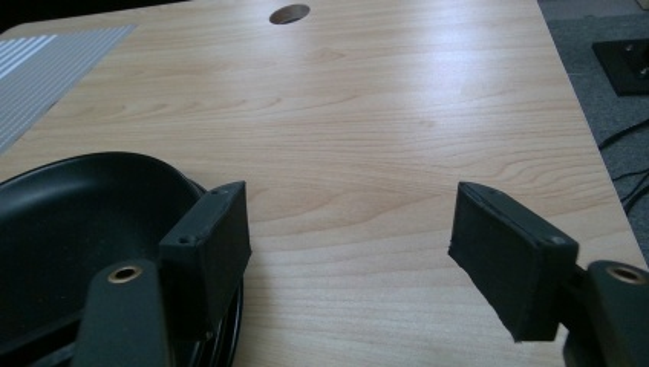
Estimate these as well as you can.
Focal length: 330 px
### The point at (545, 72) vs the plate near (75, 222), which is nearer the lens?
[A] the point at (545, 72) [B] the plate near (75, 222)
[B]

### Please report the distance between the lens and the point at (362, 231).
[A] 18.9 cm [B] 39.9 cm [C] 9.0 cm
[A]

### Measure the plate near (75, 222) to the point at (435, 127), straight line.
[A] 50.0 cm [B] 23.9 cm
[B]

